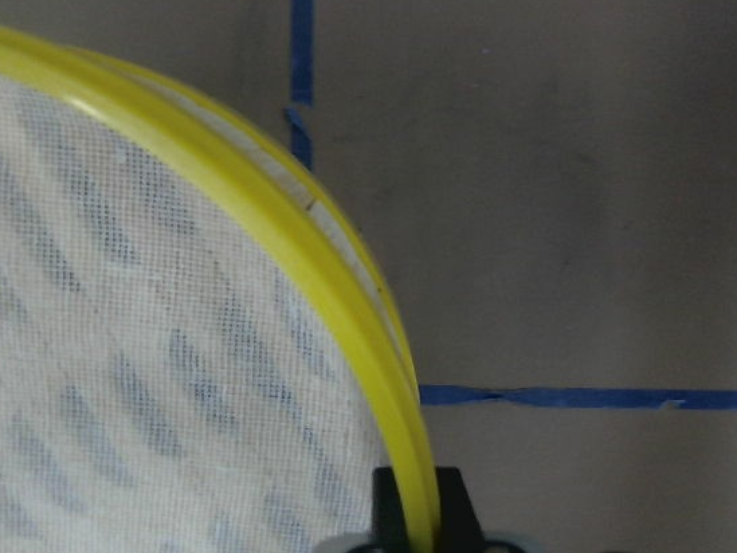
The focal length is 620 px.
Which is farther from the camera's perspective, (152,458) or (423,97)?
(423,97)

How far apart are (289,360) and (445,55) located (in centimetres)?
19.3

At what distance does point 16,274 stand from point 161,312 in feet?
0.11

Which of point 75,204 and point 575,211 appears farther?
point 575,211

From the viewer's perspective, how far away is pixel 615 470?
299 millimetres

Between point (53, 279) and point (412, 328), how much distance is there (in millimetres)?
179

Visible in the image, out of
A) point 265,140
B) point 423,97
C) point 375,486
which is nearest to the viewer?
point 265,140

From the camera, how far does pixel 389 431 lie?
11.0 cm

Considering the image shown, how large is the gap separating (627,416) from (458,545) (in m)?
0.21

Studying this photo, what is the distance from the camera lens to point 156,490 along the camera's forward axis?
0.15 m

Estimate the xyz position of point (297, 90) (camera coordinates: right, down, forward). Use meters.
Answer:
(-0.032, -0.084, 0.284)

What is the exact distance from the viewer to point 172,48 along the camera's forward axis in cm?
28.1

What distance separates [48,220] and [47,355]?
34 millimetres

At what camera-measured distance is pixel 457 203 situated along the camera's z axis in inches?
11.34

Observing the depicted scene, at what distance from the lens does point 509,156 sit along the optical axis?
0.940ft

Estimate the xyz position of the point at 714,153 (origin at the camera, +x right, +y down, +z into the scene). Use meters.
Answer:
(0.160, -0.057, 0.288)

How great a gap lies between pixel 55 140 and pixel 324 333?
67 mm

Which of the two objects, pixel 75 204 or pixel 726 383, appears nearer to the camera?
pixel 75 204

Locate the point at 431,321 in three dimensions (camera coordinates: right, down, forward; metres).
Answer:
(0.029, 0.021, 0.291)

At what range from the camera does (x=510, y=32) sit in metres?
0.28

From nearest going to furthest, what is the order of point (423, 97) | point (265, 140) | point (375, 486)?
point (265, 140) → point (375, 486) → point (423, 97)

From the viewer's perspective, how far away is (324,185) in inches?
11.36

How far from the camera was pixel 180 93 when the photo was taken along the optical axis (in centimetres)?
11.8
